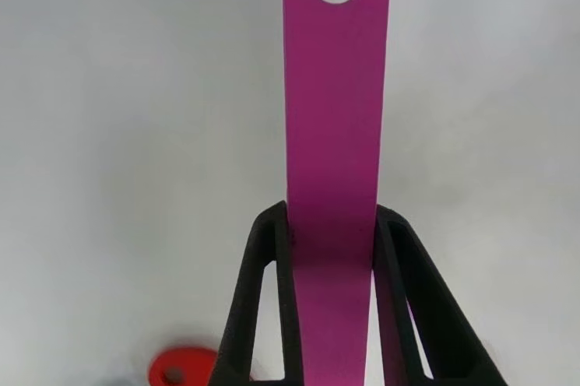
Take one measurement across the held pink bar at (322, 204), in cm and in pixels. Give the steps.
Physical size ≈ 2.1 cm
Edges: (287, 204), (376, 204)
Size in pixels = 376 − 287 = 89 px
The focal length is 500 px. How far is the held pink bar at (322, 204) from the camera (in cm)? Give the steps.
Depth = focal length × physical size / size in pixels = 500 × 2.1 / 89 = 11.8 cm
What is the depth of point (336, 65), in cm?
10.5
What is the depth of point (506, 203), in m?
0.209
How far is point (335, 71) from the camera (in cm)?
10.5
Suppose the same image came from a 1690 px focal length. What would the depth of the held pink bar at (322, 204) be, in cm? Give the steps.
Depth = focal length × physical size / size in pixels = 1690 × 2.1 / 89 = 39.9 cm
